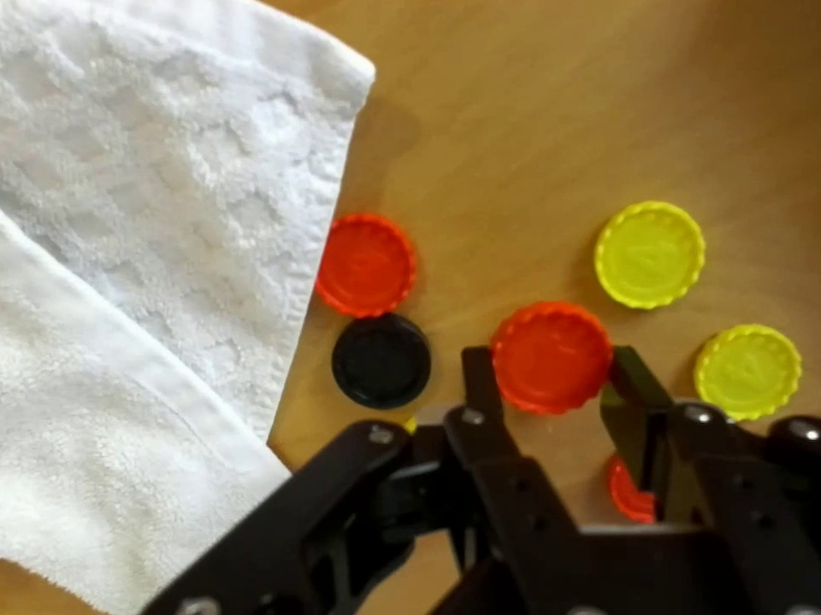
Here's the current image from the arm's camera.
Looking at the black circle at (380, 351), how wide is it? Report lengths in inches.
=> 1.2
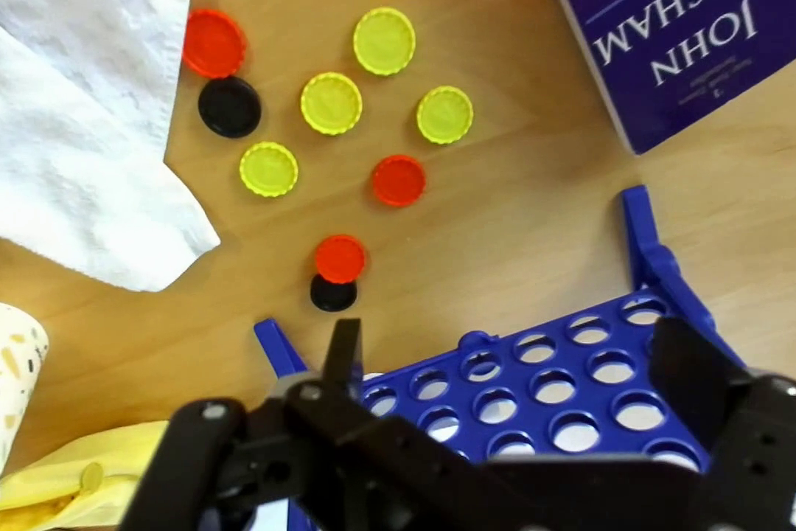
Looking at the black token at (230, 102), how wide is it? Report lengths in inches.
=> 1.3
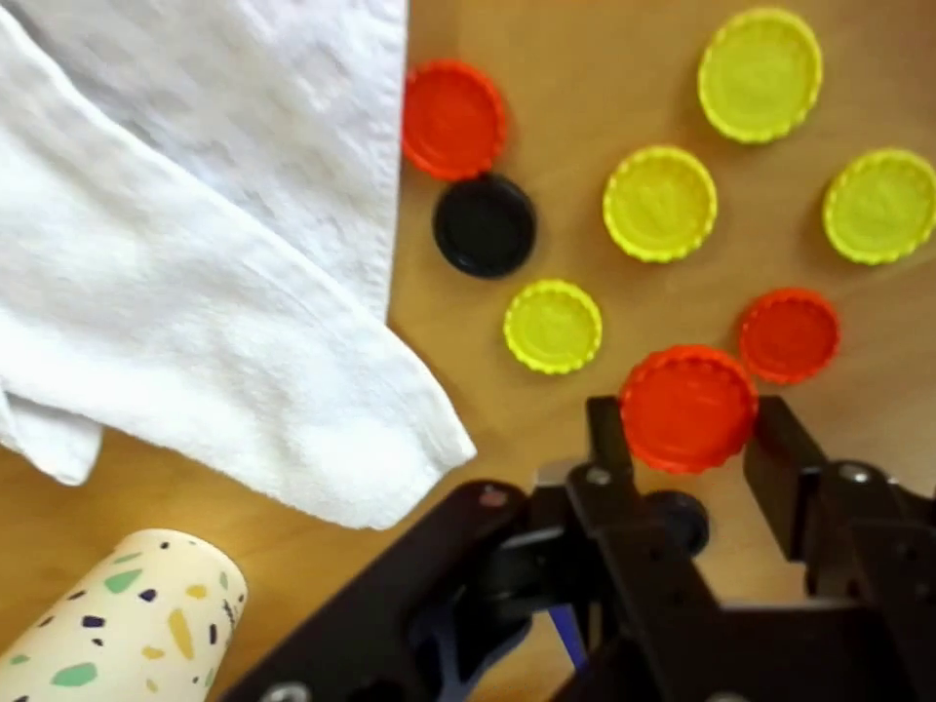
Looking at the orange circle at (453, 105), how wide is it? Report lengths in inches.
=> 1.1
